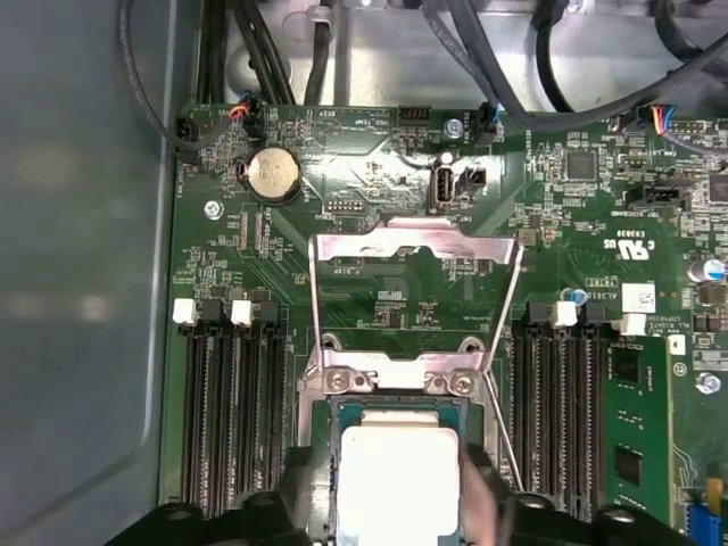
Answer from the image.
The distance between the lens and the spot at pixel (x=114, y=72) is 139 mm.
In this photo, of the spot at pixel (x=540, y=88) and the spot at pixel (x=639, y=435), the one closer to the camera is the spot at pixel (x=639, y=435).
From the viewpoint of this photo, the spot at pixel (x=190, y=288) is 176 mm away.
